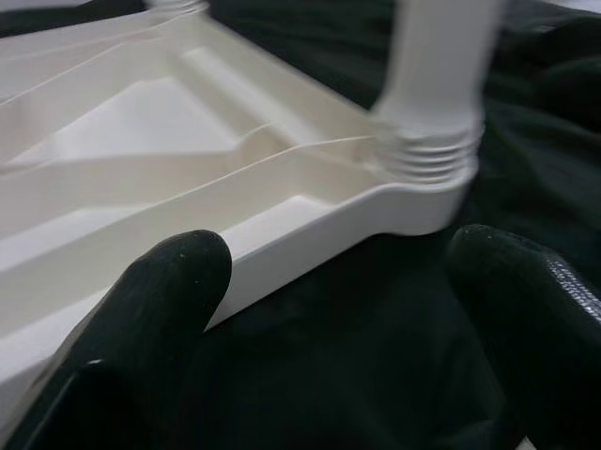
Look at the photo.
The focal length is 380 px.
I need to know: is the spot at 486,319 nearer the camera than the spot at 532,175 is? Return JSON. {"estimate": true}
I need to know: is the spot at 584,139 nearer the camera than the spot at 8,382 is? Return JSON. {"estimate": false}
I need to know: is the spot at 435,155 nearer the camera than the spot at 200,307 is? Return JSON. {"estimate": false}
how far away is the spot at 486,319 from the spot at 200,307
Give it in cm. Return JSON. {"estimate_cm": 5.9}
